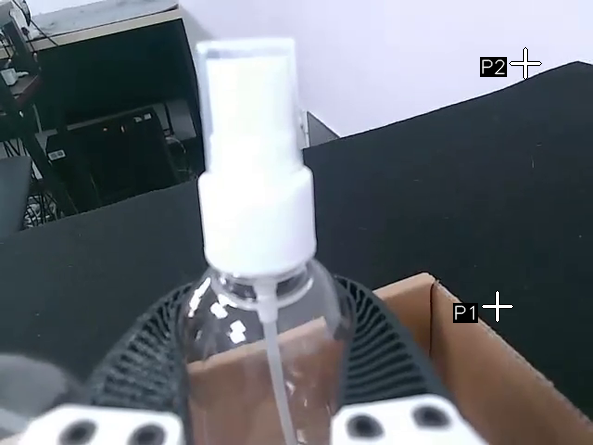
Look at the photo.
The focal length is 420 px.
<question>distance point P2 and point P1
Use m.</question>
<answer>0.370 meters.</answer>
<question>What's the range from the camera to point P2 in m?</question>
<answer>0.460 meters.</answer>
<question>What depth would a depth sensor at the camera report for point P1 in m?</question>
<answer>0.200 meters.</answer>
